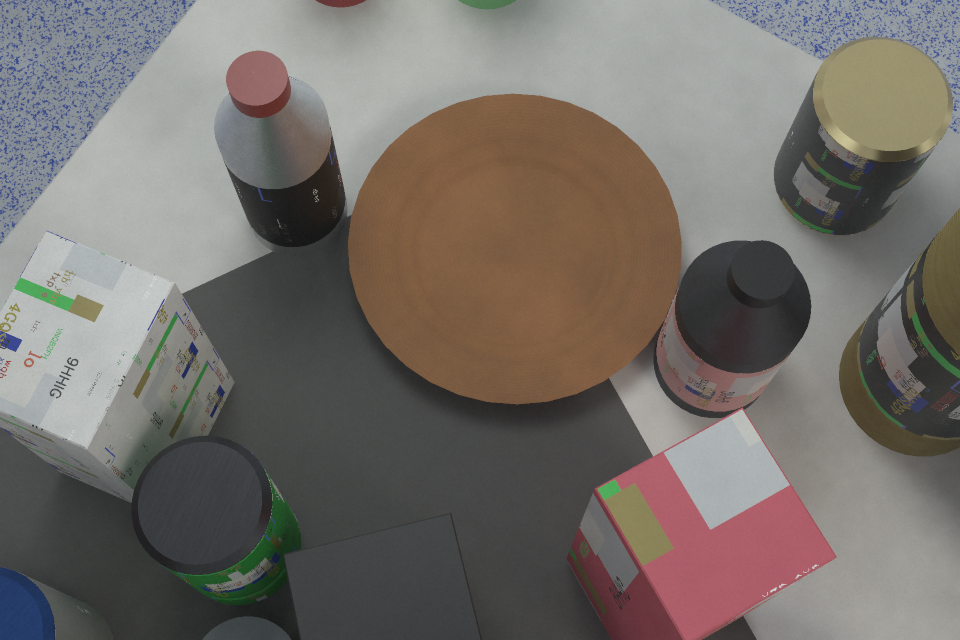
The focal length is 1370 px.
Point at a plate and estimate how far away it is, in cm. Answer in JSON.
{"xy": [514, 248], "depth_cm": 80.7}
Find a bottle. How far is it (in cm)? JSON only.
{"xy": [280, 156], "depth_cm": 69.4}
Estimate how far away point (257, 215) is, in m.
0.760
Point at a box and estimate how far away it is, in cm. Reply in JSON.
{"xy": [694, 537], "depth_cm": 56.4}
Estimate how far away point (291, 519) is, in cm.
71.4
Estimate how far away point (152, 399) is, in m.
0.660
